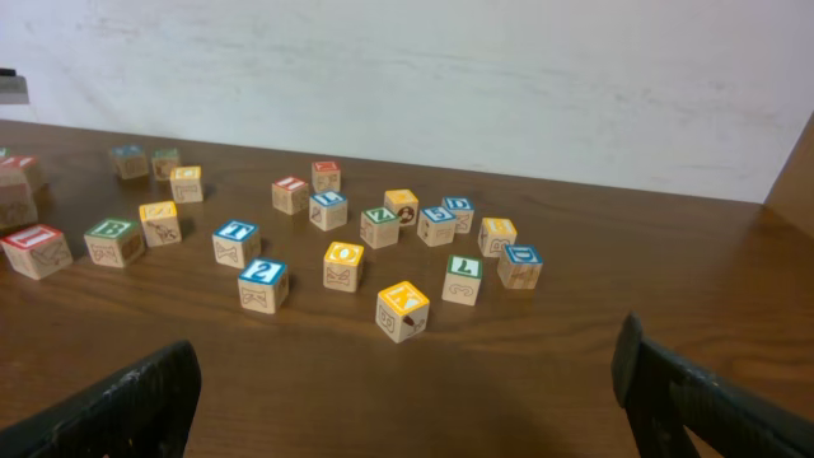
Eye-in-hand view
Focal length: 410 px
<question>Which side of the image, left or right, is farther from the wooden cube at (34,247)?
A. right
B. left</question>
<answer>A</answer>
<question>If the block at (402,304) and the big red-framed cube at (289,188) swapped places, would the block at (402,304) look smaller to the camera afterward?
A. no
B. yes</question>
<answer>B</answer>
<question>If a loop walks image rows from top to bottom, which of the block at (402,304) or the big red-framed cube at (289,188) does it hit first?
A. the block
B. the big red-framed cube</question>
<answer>B</answer>
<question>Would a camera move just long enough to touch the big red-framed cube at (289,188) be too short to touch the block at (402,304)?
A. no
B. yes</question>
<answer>A</answer>
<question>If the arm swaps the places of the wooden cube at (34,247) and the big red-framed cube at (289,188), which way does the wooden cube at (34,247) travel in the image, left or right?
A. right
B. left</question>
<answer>A</answer>
